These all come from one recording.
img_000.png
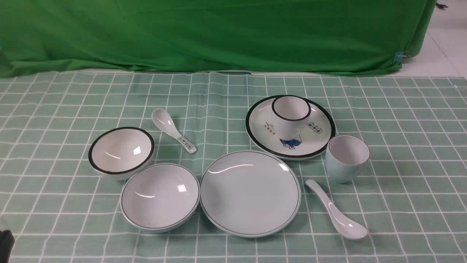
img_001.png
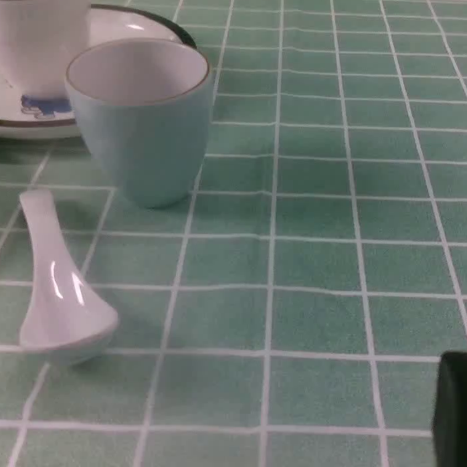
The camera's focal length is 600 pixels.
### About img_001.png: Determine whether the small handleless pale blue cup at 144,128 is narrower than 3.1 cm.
nope

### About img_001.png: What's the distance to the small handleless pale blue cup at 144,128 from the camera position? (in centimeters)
29.9

